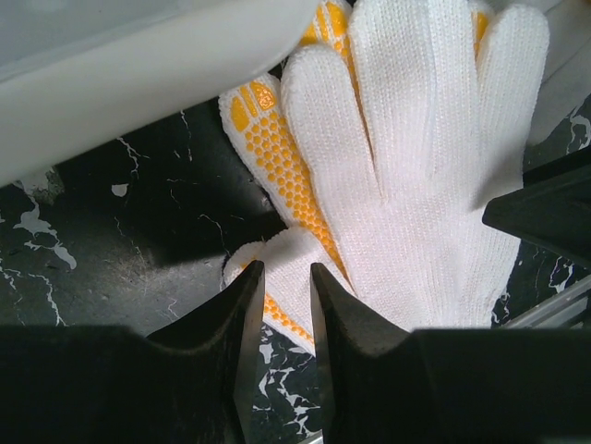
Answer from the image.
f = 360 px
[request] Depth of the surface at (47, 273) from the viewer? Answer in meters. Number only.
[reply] 0.134
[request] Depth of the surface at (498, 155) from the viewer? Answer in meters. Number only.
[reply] 0.170
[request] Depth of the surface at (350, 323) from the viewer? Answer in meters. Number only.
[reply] 0.083
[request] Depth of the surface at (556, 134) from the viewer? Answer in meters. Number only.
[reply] 0.205
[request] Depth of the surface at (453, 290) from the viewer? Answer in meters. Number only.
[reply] 0.199
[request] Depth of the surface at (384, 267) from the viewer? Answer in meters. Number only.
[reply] 0.176
